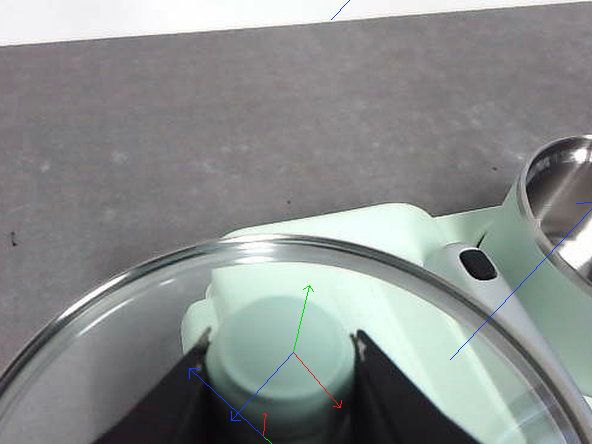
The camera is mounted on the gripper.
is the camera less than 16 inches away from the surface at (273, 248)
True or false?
true
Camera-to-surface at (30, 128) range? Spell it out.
twenty inches
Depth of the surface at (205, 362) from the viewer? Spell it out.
four inches
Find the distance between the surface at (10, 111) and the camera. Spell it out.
twenty-one inches
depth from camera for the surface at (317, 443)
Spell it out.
four inches
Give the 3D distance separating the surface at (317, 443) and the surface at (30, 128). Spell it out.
twenty inches
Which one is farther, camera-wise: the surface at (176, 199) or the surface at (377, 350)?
the surface at (176, 199)
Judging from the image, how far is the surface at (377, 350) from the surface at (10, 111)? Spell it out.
twenty-one inches
